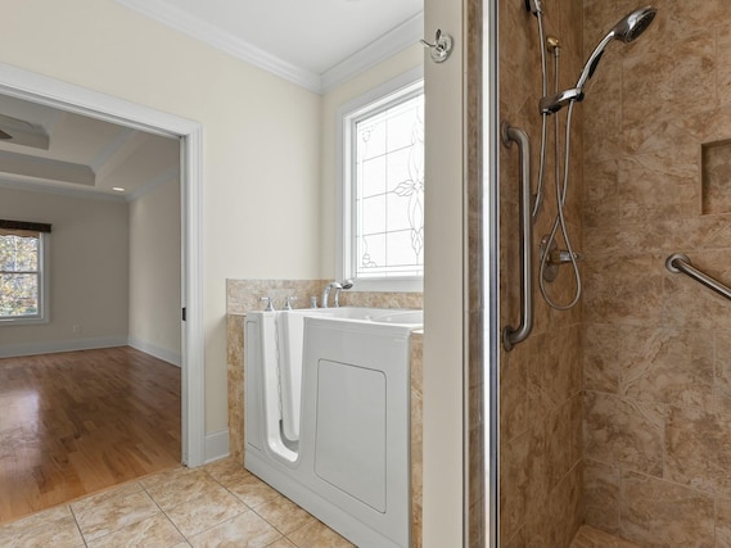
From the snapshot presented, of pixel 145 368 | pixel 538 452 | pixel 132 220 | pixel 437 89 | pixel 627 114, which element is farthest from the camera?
pixel 132 220

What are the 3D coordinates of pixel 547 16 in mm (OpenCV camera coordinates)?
(596, -841, 1226)

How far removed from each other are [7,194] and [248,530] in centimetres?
613

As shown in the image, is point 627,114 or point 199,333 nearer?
point 627,114

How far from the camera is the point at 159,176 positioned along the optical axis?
5.02 meters

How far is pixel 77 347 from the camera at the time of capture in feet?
19.3

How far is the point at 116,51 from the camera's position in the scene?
78.4 inches

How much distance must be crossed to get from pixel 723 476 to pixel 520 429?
827 mm

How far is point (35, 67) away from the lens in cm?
177

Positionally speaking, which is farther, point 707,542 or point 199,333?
point 199,333

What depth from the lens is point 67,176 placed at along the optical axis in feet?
17.2

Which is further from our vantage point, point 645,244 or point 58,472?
point 58,472

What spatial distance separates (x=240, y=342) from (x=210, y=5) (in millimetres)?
1858

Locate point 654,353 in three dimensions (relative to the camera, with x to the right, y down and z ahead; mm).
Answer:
(1086, 298, 1394)

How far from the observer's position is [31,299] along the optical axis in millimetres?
5553

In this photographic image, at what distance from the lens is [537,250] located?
1.11 metres

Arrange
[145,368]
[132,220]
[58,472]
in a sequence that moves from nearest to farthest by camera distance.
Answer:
[58,472]
[145,368]
[132,220]

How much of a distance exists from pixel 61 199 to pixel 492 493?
6.97m

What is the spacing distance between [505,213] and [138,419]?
3.10 m

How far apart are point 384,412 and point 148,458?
1700mm

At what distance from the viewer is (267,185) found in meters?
2.61

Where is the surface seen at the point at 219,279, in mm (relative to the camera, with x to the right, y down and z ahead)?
(-869, 30, 2337)

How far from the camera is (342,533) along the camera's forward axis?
153cm
